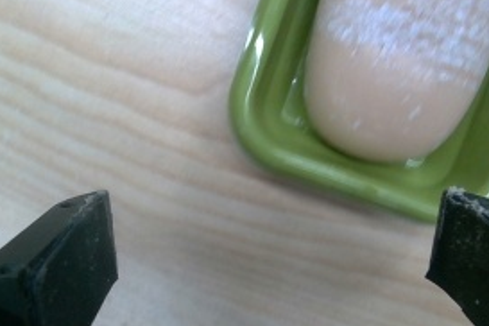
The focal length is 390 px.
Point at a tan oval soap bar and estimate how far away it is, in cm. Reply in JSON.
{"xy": [403, 40], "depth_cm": 11.4}
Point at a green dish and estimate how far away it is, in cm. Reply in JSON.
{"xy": [471, 162], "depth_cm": 13.0}
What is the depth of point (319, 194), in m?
0.159
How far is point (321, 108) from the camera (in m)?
0.123
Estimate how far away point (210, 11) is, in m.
0.148
